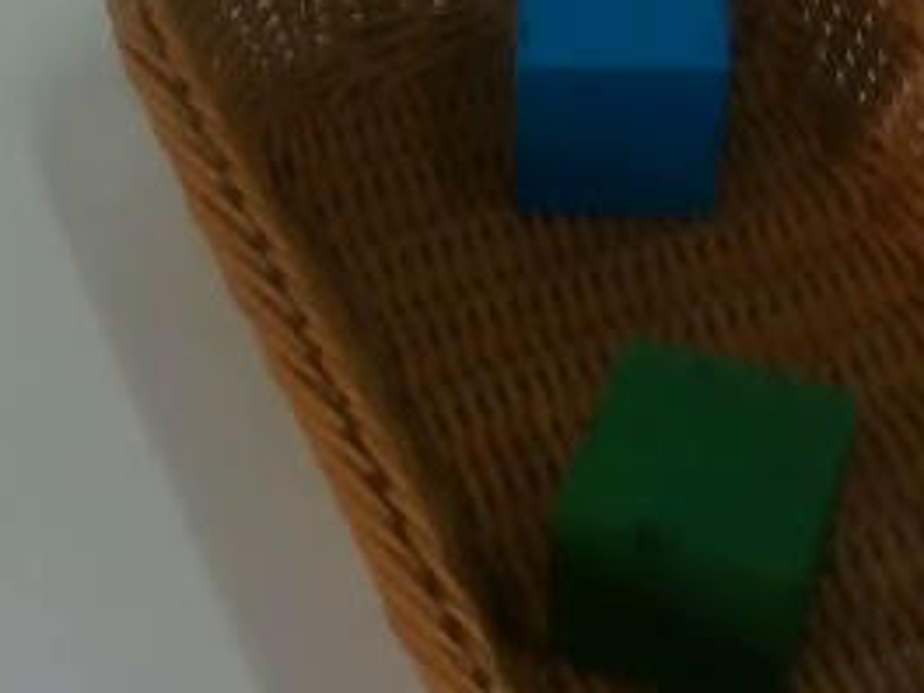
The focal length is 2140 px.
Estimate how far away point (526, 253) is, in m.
0.52
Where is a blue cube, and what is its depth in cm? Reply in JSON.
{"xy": [621, 64], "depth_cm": 49.0}
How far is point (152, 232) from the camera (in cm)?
54.8
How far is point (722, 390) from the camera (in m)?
0.43
